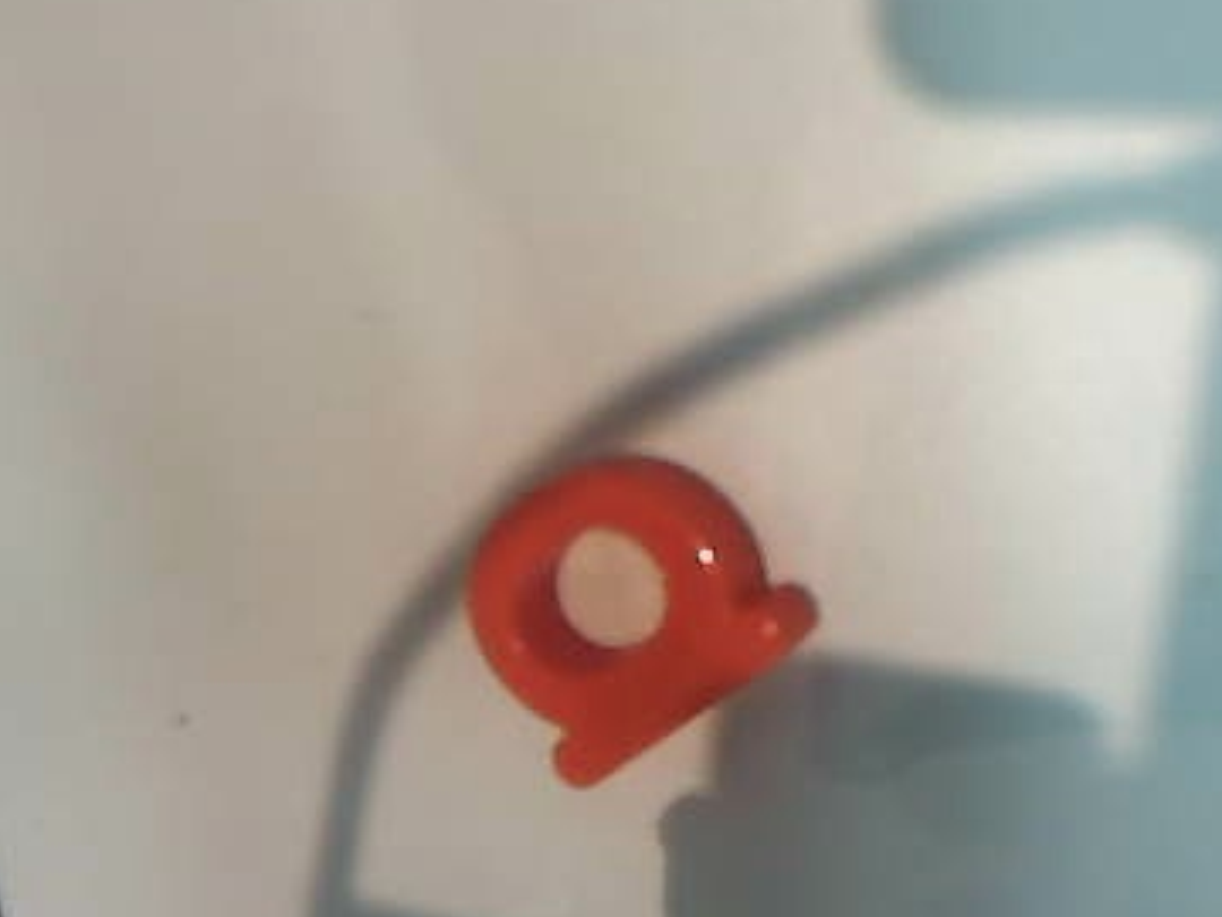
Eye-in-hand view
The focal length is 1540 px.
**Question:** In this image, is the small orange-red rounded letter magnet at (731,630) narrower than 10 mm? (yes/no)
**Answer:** no

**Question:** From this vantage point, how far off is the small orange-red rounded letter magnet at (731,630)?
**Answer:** 11.2 cm

